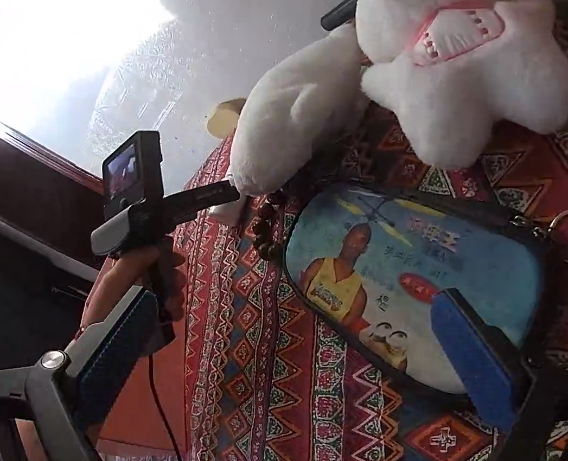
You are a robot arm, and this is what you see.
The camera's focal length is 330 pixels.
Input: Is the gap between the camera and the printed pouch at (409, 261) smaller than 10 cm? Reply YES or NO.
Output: NO
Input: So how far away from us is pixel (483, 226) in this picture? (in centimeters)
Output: 15.4
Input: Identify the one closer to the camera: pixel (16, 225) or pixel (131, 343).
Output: pixel (131, 343)
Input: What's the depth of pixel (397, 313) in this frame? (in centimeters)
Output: 17.9
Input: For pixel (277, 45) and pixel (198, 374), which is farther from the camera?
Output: pixel (277, 45)
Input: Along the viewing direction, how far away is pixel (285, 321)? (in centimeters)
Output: 29.0
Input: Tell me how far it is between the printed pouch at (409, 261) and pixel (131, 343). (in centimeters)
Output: 15.1
